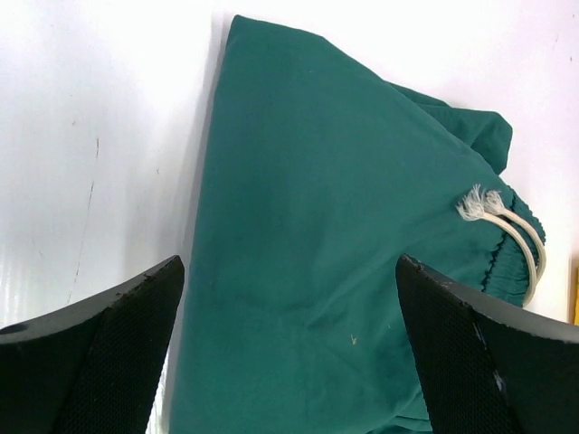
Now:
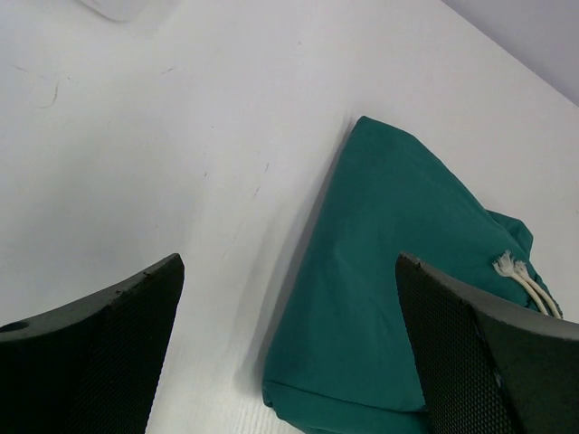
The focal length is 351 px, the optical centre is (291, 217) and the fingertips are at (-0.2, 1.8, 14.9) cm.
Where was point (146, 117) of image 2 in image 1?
out of view
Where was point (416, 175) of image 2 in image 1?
[334, 109]
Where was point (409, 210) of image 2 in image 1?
[330, 167]
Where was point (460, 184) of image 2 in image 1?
[402, 98]
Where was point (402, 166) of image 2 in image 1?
[309, 99]
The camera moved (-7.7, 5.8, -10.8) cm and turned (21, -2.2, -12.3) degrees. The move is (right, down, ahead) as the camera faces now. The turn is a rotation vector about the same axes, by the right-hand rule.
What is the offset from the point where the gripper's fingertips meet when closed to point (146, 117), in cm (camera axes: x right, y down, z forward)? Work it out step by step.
Match in image 1: out of view, so can't triangulate
Depth ≈ 27.9 cm
Right of the camera = (x - centre x) × depth / focal length = (146 - 291) × 27.9 / 351 = -11.5 cm
Down from the camera = (y - centre y) × depth / focal length = (117 - 217) × 27.9 / 351 = -7.9 cm
From the fingertips = (right, down, depth) - fingertips = (-11.5, -7.9, 27.9) - (-0.2, 1.8, 14.9) = (-11.3, -9.7, 13.0) cm
Is that point where the fingertips would close? no
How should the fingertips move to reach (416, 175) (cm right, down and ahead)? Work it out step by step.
Match in image 1: (334, 109)
Lens distortion: small
Without the rotation = (334, 109) rotated by (-21, 2.2, 12.3) degrees = (354, 252)
Disparity in y = 252 - 175 = 77 px
Pixels from centre = 252 - 217 = 35 px
Depth = (focal length × move down - pixels from centre × move ahead) / disparity = (351 × 5.8 - 35 × (-10.8)) / 77 = (2035.8 - (-378)) / 77 = 2413.8 / 77 = 31.3 cm
Right of the camera = (x - centre x) × depth / focal length = (416 - 291) × 31.3 / 351 = 11.1 cm
Down from the camera = (y - centre y) × depth / focal length = (175 - 217) × 31.3 / 351 = -3.7 cm
From the fingertips = (right, down, depth) - fingertips = (11.1, -3.7, 31.3) - (-0.2, 1.8, 14.9) = (11.3, -5.5, 16.4) cm
Is that point where the fingertips would close? no
